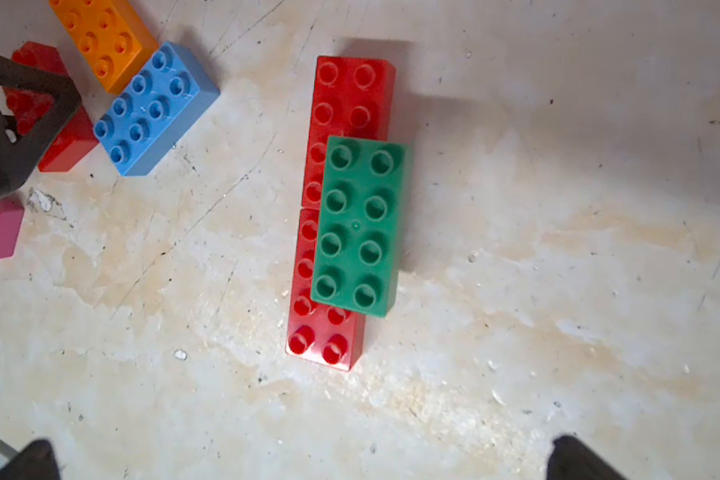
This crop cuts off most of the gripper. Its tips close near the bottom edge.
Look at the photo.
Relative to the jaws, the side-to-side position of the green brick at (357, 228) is 2.3 cm right.
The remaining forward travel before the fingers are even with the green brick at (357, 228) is 11.2 cm.
